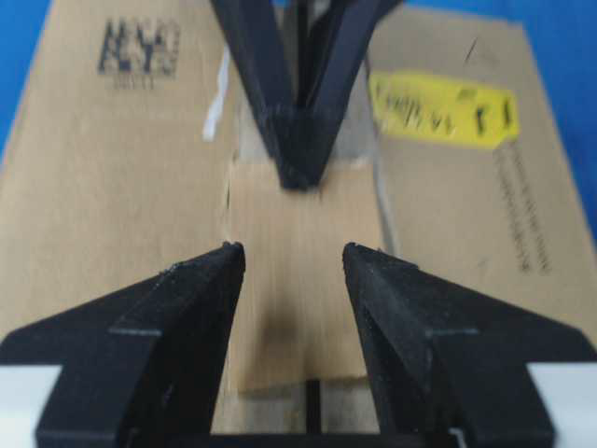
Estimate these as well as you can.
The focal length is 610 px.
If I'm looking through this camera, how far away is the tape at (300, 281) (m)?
I'd say 0.181 metres.
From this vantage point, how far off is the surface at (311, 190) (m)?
The depth is 0.198 metres.
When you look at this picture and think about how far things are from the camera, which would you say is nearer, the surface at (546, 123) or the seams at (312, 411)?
Closer: the seams at (312, 411)
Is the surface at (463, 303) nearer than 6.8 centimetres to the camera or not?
No
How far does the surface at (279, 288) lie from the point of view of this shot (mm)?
Looks like 179 millimetres.
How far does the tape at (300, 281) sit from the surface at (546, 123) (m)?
Around 0.131 metres.
